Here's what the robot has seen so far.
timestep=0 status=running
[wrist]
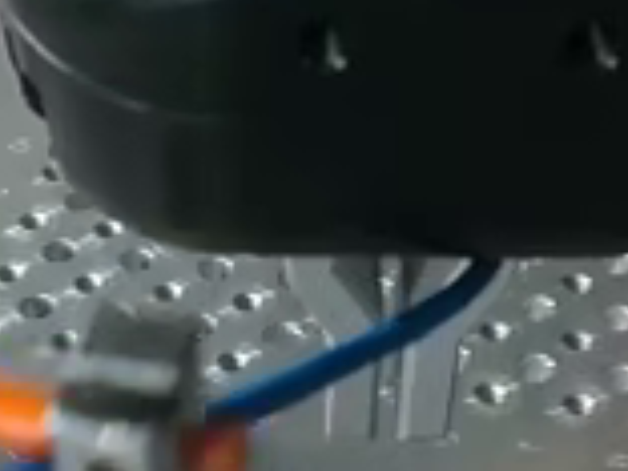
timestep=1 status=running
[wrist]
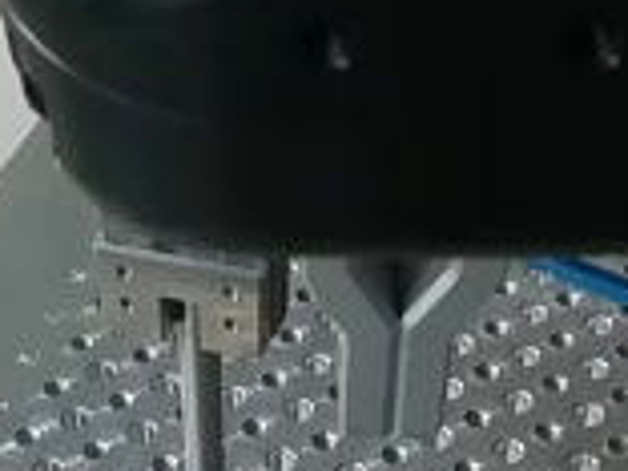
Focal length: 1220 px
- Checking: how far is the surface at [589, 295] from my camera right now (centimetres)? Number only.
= 39.1
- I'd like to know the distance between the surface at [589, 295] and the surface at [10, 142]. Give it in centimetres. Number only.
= 123.4
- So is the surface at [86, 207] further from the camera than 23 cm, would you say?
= yes
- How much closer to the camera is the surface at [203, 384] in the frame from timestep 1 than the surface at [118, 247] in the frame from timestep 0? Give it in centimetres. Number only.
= 8.2
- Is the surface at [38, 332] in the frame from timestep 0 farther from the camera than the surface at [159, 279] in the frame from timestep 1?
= yes
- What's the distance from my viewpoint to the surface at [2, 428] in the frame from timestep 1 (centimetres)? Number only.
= 33.8
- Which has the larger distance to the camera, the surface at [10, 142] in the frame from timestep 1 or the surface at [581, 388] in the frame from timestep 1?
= surface at [10, 142] in the frame from timestep 1
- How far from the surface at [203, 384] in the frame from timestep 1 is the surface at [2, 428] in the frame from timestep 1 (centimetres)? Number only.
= 13.1
